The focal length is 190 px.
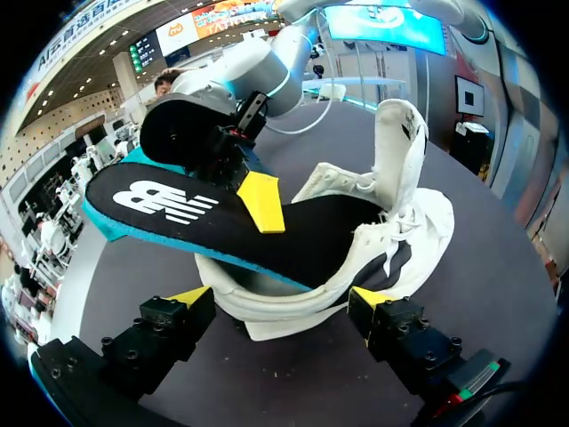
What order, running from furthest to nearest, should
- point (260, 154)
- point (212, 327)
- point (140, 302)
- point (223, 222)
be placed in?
1. point (260, 154)
2. point (140, 302)
3. point (212, 327)
4. point (223, 222)

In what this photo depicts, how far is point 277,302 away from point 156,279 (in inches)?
9.66

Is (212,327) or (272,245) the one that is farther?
(212,327)

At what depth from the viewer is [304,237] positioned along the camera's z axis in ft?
0.425

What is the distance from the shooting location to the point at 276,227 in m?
0.119

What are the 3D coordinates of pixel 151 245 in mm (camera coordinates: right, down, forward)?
(-262, 56, 307)

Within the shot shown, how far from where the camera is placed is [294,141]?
19.23 inches

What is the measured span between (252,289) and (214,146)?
121mm

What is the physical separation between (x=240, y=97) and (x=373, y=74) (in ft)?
13.001

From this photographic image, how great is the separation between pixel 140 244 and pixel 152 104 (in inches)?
12.78

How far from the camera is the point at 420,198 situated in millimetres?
158

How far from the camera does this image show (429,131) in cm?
133.9

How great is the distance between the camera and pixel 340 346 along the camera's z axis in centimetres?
14.4

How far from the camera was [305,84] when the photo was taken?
64.56 inches

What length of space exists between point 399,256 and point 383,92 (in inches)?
125.85

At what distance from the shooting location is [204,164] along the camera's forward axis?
6.35 inches

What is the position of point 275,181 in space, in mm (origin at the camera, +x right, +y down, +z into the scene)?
(-5, -26, 129)

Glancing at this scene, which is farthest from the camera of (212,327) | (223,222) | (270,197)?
(212,327)

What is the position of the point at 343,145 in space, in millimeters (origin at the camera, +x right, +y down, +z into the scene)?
(150, -178, 422)

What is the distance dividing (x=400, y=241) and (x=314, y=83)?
7.033 ft

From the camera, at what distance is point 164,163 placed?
146 mm

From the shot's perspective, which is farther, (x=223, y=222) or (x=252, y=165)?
(x=252, y=165)

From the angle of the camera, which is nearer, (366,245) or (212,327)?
(366,245)
